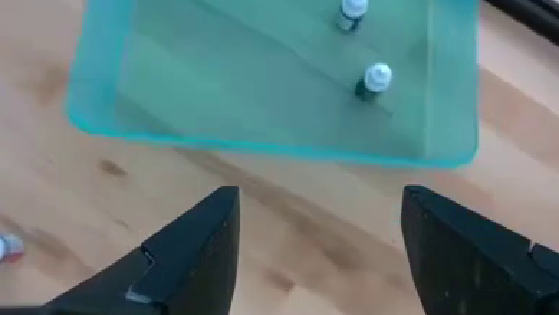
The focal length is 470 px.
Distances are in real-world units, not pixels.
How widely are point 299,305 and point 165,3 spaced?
0.816 ft

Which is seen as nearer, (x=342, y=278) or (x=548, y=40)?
(x=342, y=278)

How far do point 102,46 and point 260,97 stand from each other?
117mm

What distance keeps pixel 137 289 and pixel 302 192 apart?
0.942ft

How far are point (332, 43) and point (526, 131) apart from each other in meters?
0.17

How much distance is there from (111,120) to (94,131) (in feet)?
0.20

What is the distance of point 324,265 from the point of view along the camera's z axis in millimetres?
340

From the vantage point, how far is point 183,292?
0.06 metres

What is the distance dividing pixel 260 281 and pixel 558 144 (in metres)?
0.25

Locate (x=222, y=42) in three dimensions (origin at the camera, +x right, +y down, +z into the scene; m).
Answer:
(-0.045, -0.089, 0.360)

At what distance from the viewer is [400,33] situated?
36.9 centimetres

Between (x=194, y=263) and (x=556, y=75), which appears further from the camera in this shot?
(x=556, y=75)

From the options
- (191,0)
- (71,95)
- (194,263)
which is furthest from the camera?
(191,0)

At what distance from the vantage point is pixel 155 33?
35.8 cm

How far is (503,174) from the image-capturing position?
35.7 cm

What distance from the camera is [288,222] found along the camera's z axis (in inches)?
13.51

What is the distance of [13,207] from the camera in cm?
33.3

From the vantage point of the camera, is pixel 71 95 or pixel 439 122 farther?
pixel 439 122

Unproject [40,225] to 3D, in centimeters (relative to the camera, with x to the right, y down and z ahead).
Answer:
(-16.7, 4.7, 33.3)

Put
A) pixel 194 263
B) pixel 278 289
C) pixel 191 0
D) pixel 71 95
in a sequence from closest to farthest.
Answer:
1. pixel 194 263
2. pixel 71 95
3. pixel 278 289
4. pixel 191 0

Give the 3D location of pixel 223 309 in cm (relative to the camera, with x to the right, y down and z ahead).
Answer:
(-1.0, 2.8, 8.7)

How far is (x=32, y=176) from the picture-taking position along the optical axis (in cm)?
33.7

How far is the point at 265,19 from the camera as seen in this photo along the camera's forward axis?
1.197ft
